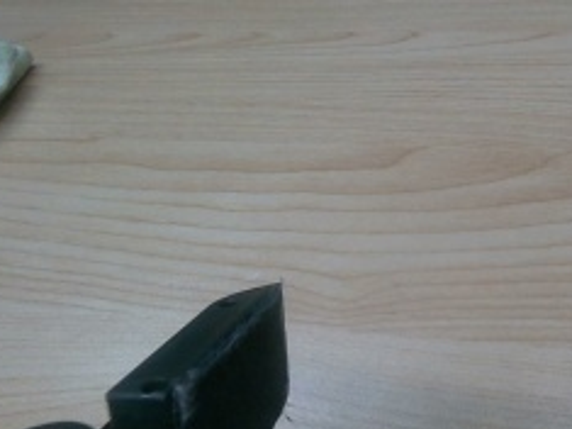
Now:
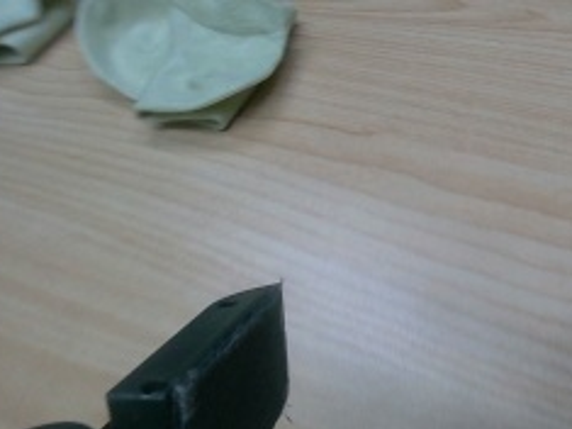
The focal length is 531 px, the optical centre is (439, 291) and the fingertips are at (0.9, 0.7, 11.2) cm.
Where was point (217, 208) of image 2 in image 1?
out of view
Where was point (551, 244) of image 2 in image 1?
[250, 193]
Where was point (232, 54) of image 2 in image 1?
out of view
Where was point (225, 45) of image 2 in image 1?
out of view
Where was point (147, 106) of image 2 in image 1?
out of view
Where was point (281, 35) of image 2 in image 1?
[4, 69]
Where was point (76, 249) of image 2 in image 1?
out of view
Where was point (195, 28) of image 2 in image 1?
out of view
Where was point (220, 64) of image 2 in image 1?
out of view
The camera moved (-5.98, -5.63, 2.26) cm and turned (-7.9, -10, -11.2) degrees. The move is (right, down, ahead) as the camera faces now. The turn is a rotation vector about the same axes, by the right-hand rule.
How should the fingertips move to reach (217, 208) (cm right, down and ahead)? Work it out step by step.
In image 1: out of view, so can't triangulate
Estimated depth ≈ 18.9 cm
Right of the camera = (x - centre x) · depth / focal length = (217 - 439) · 18.9 / 531 = -7.9 cm
Down from the camera = (y - centre y) · depth / focal length = (208 - 291) · 18.9 / 531 = -3.0 cm
From the fingertips = (right, down, depth) - fingertips = (-7.9, -3.0, 18.9) - (0.9, 0.7, 11.2) = (-8.8, -3.7, 7.7) cm
Between the fingers? no
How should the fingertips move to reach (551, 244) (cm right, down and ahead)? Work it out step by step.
In image 1: (250, 193)
Lens distortion: small
Without the rotation = (250, 193) rotated by (7.9, 10, 11.2) degrees = (373, 95)
Shift in x = 373 - 551 = -178 px
Pixels from centre = 373 - 439 = -66 px
Depth = (focal length · move right - pixels from centre · move ahead) / shift = (531 · (-5.98) - (-66) · 2.26) / (-178) = (-3175.38 - (-149.16)) / (-178) = -3026.22 / (-178) = 17.0 cm
Right of the camera = (x - centre x) · depth / focal length = (551 - 439) · 17.0 / 531 = 3.6 cm
Down from the camera = (y - centre y) · depth / focal length = (244 - 291) · 17.0 / 531 = -1.5 cm
From the fingertips = (right, down, depth) - fingertips = (3.6, -1.5, 17.0) - (0.9, 0.7, 11.2) = (2.7, -2.2, 5.8) cm
Between the fingers? no
